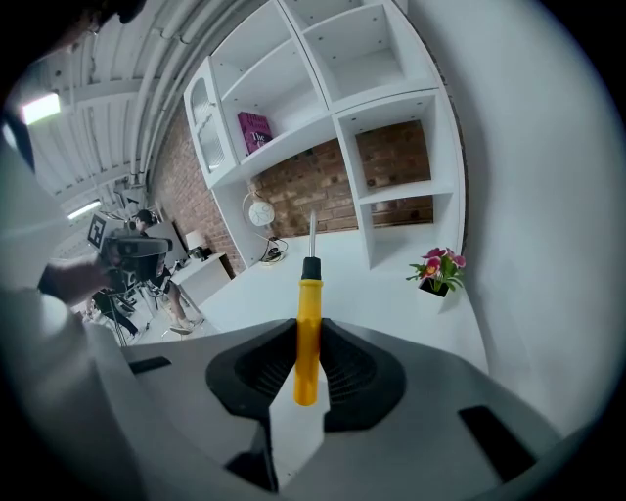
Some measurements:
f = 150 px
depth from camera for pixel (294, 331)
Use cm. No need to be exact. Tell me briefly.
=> Seen from the camera, pixel (294, 331) lies at a depth of 10cm.
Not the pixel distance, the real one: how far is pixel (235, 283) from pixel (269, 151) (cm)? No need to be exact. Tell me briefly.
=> The real-world distance between pixel (235, 283) and pixel (269, 151) is approximately 67cm.
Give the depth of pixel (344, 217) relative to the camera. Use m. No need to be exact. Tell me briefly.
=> Measured from the camera, pixel (344, 217) is 0.79m away.
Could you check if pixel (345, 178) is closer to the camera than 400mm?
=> no
